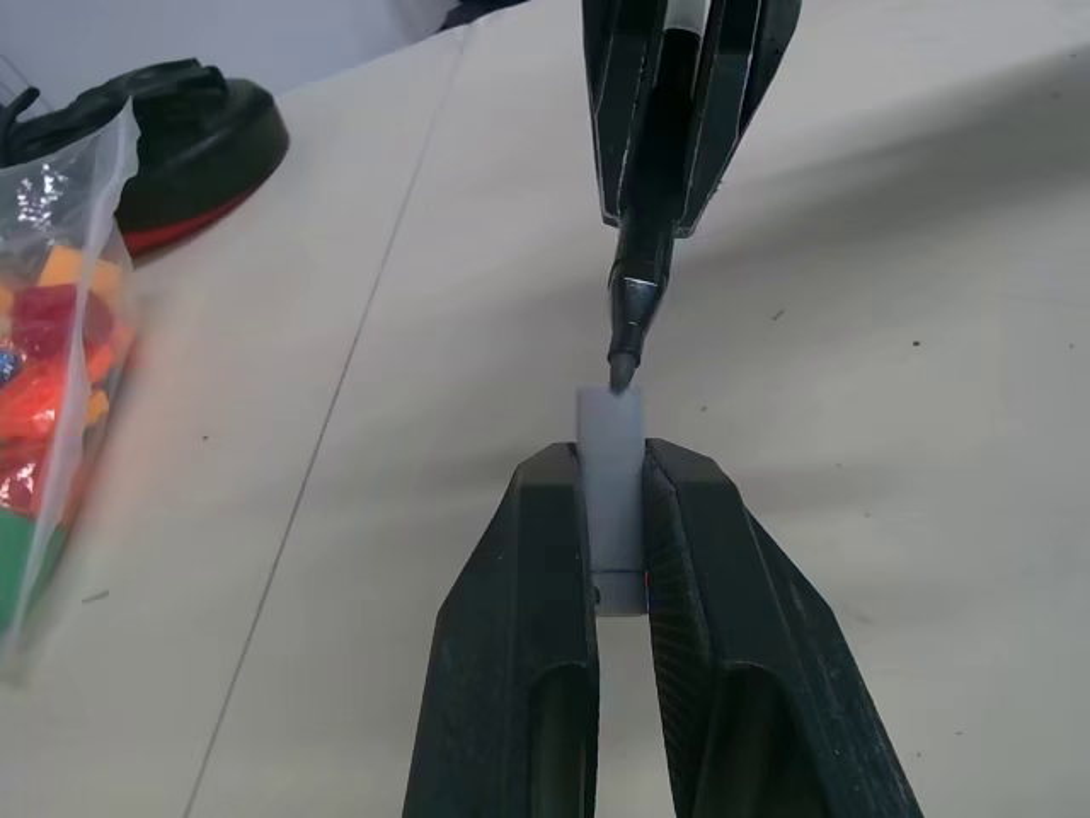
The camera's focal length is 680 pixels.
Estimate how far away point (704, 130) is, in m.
0.110
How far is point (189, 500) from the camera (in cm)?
27.4
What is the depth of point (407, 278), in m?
0.326
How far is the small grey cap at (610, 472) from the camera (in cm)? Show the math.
True size: about 3.0 cm
Endpoints: (610, 390), (612, 615)
Size in the image = sqrt((612 - 610)^2 + (615 - 390)^2) = 225 px
Depth = focal length * true size / size in the image = 680 * 3.0 / 225 = 9.1 cm
